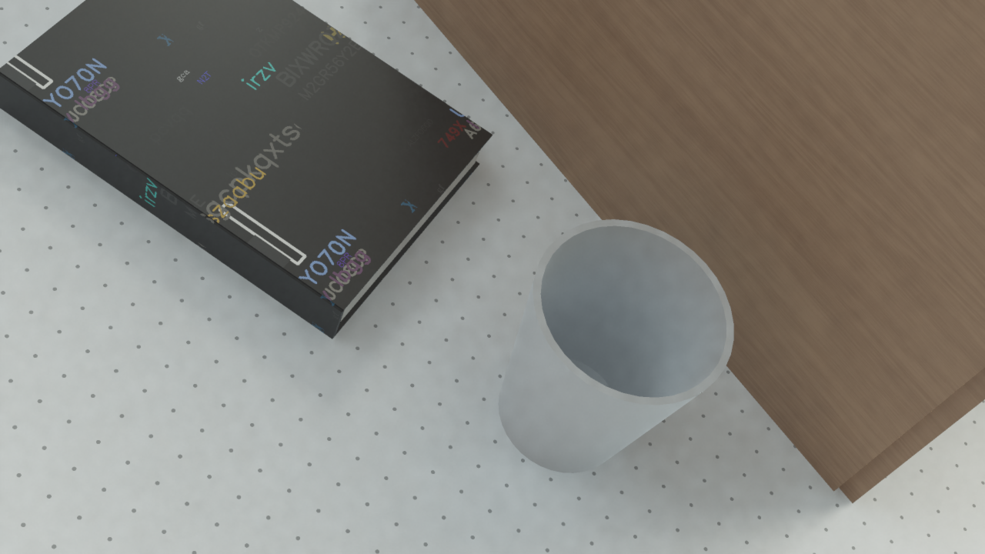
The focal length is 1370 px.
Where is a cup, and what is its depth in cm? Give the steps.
Position in the image: (618, 336)
Edges: (499, 408), (703, 262)
Size in the image = sqrt((703 - 499)**2 + (408 - 262)**2) = 251 px
Physical size ~ 10.4 cm
Distance = focal length * physical size / size in the image = 1370 * 10.4 / 251 = 56.8 cm
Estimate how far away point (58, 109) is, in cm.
56.5
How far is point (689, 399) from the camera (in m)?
0.498
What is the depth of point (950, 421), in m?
0.532
